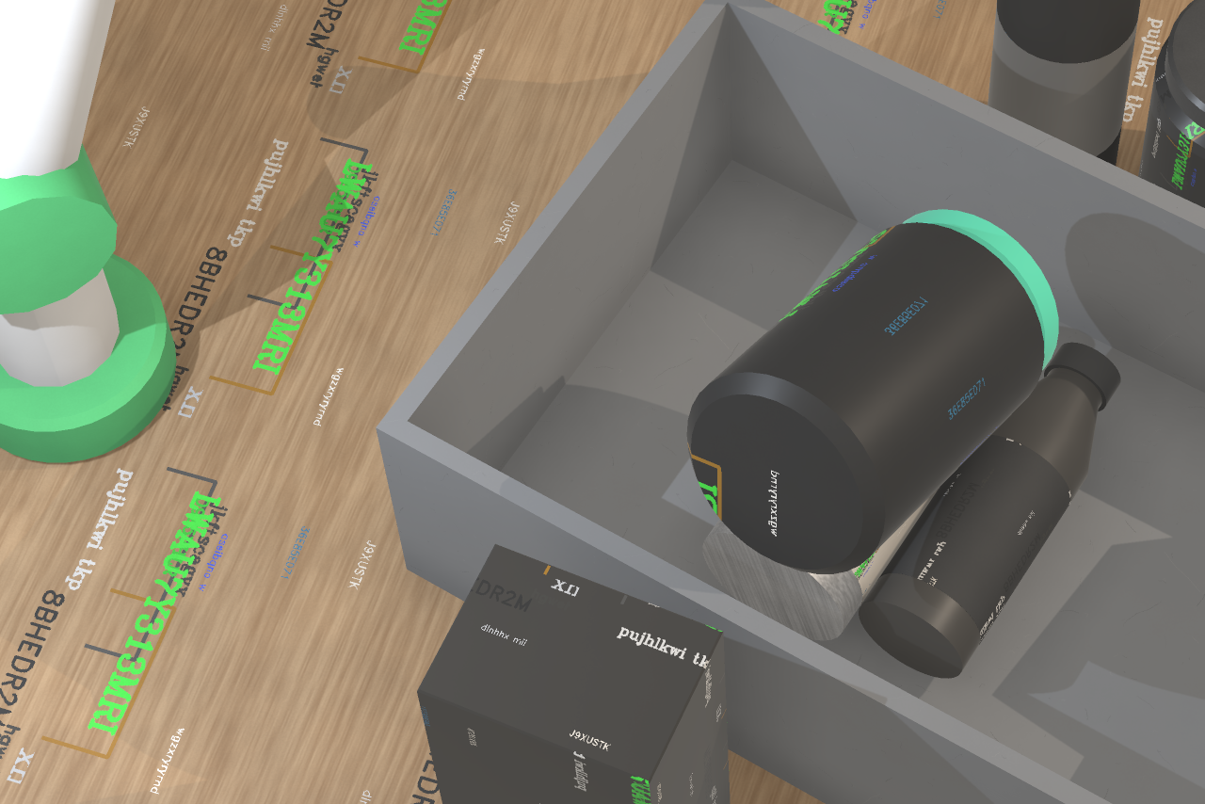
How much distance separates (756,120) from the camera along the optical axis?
1441 millimetres

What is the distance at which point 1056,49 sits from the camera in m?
1.353

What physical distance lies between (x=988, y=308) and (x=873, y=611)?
0.477 feet

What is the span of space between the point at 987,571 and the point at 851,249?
0.198m

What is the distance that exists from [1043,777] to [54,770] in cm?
42.0

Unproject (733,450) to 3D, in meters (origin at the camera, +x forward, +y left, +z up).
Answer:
(1.227, -0.050, -0.018)

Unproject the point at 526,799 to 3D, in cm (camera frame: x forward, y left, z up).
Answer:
(121.9, 2.9, -15.0)

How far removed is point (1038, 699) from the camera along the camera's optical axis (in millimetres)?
1334

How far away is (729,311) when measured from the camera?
1438 mm

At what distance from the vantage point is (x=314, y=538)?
139.3 cm

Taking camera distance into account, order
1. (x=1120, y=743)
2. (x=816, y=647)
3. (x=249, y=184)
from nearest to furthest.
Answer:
(x=816, y=647)
(x=1120, y=743)
(x=249, y=184)

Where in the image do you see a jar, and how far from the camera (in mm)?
(873, 391), 1206 mm

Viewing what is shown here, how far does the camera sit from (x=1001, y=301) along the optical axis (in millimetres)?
1259

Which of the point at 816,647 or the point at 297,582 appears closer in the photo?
the point at 816,647

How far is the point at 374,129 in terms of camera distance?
150.3cm

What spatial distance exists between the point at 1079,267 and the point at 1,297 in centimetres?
45.4

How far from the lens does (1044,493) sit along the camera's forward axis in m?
1.335
